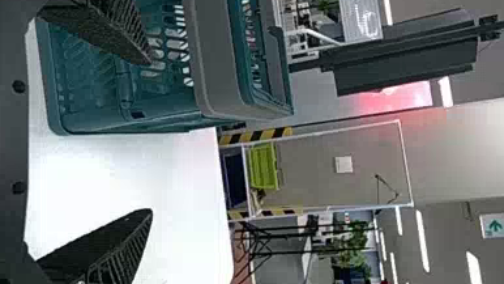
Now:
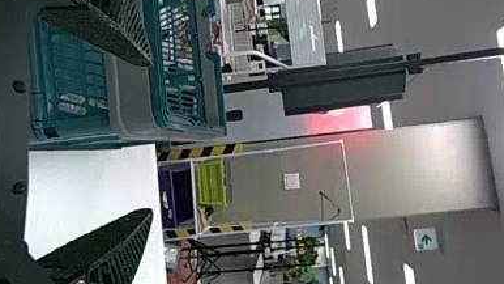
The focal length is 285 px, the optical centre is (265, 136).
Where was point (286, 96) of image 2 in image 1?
[339, 75]
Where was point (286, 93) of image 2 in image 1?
[339, 72]
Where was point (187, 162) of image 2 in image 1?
[238, 147]
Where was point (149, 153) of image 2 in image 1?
[211, 137]
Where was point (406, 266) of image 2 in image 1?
[469, 254]
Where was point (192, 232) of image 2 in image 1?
[245, 214]
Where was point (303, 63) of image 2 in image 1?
[357, 39]
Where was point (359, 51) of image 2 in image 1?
[420, 20]
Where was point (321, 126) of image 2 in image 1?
[375, 105]
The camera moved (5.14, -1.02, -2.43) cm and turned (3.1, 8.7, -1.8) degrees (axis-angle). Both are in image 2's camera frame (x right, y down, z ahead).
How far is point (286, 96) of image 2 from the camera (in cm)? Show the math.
Same point in image 1: (339, 75)
Lens distortion: small
Corrected for the turn = (339, 75) rotated by (-3.1, -8.7, 1.8) degrees = (295, 94)
Disparity in x = 295 − 286 = 9 px, too small to triangulate
Depth ≈ 165.4 cm
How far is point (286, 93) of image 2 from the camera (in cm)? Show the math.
Same point in image 1: (339, 72)
Lens distortion: small
Corrected for the turn = (339, 72) rotated by (-3.1, -8.7, 1.8) degrees = (295, 91)
Disparity in x = 295 − 286 = 9 px, too small to triangulate
Depth ≈ 164.5 cm
